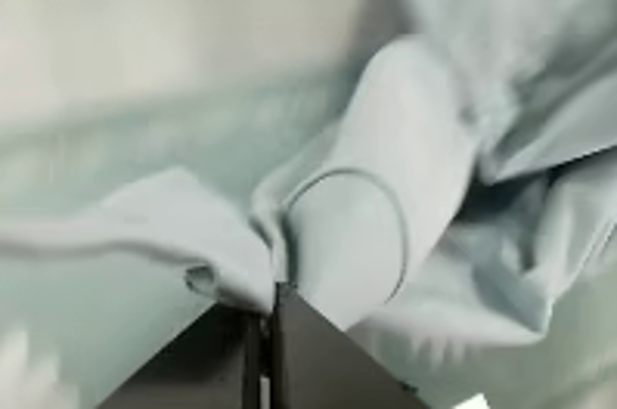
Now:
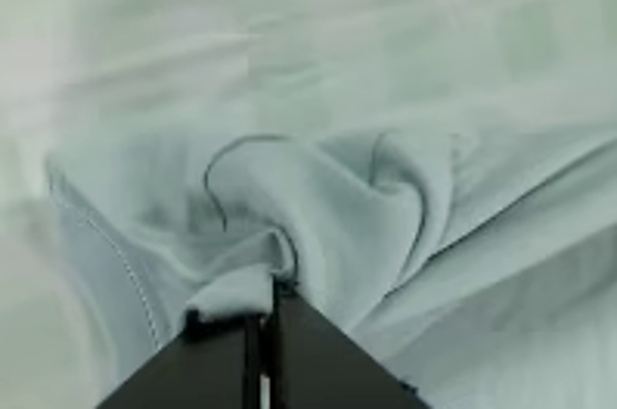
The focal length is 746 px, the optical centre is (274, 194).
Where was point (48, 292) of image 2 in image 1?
out of view
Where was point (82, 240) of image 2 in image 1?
out of view
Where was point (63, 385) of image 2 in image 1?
out of view
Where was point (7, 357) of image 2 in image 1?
out of view
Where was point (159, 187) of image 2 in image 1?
out of view
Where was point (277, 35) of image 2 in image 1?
out of view
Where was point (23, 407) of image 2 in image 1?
out of view
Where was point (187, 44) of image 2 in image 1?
out of view
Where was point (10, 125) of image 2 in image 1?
out of view
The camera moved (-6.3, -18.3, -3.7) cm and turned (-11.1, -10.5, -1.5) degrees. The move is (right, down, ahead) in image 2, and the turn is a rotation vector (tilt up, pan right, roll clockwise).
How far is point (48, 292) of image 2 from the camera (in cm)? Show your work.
In image 1: out of view, so can't triangulate
Depth by eye ≈ 34.4 cm
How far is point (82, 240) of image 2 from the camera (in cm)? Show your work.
In image 1: out of view, so can't triangulate
Depth by eye ≈ 34.7 cm
